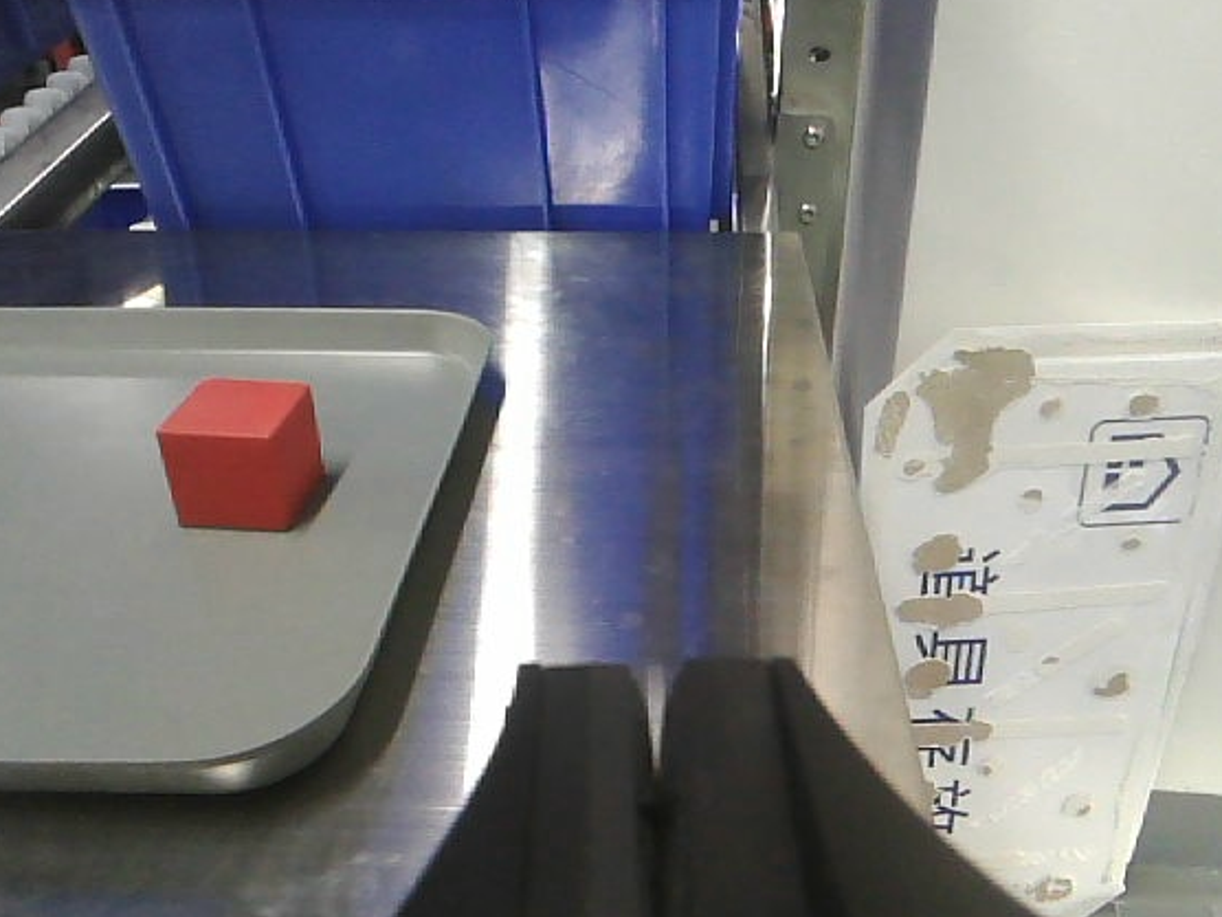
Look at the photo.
Does the width of the red block exceed 99 millimetres? Reply YES or NO.
NO.
Which is the closer of the two, the white labelled panel or the red block?
red block
What's the 3D distance the white labelled panel to the red block? Give it in mm. Digits only.
772
